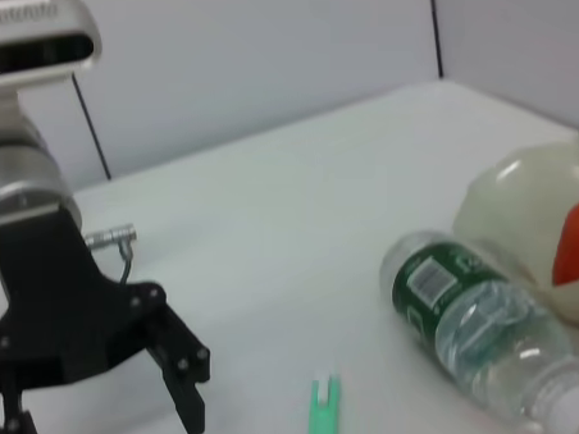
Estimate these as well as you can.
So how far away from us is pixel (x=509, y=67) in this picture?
0.790 m

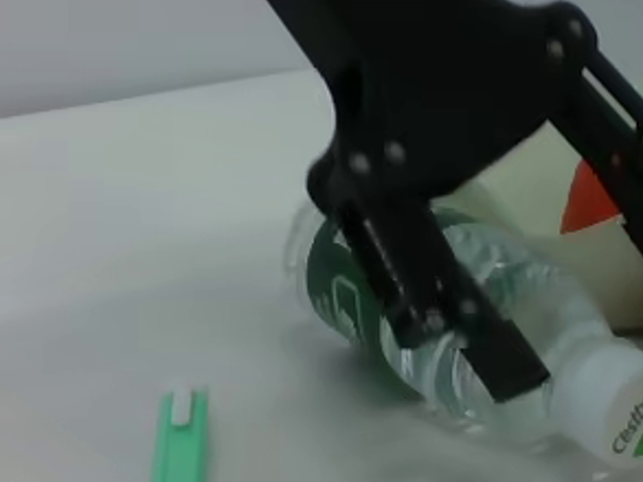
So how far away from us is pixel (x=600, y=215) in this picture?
0.464 m

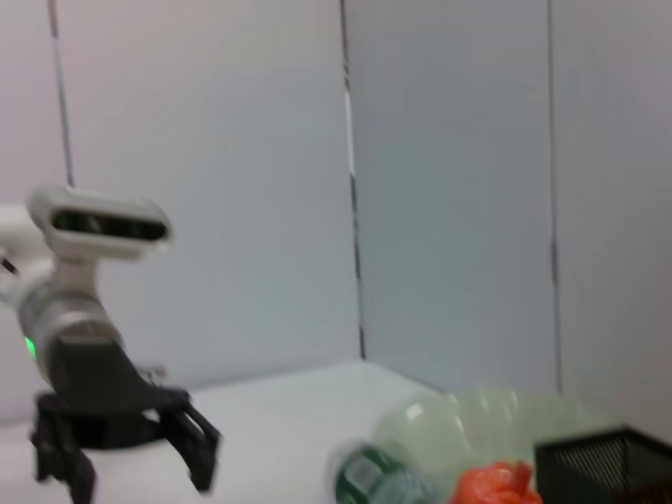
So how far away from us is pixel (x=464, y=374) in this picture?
0.801 m

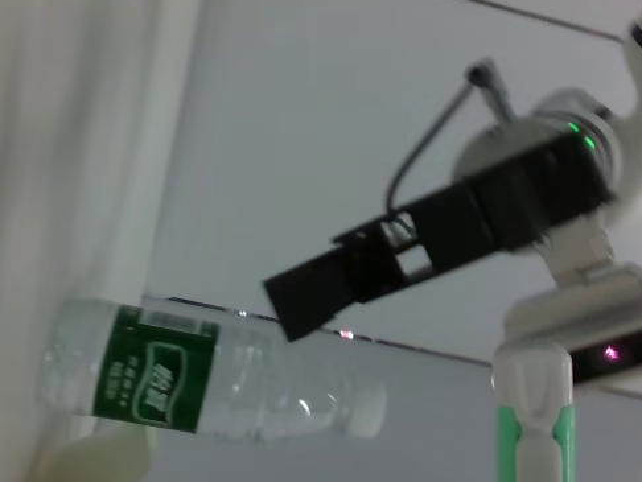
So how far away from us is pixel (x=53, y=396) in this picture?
0.401 m

